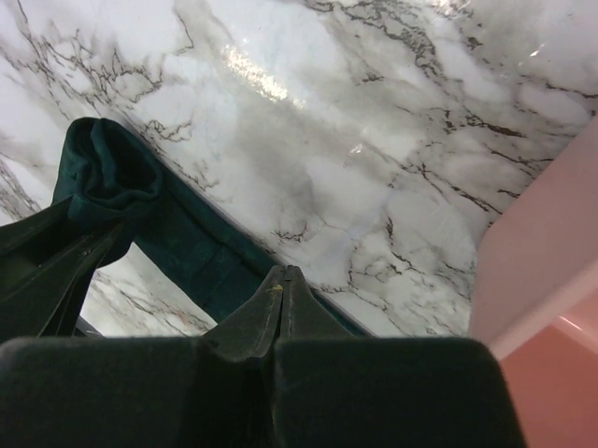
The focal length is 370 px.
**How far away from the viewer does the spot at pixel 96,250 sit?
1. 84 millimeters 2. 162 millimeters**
2.

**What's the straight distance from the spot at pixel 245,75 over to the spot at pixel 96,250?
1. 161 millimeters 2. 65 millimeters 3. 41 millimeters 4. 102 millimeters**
4.

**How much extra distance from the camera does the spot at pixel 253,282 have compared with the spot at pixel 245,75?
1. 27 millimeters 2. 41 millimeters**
2.

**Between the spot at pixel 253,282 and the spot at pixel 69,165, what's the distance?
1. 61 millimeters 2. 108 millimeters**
2.

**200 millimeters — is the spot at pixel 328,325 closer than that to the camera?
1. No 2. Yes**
2.

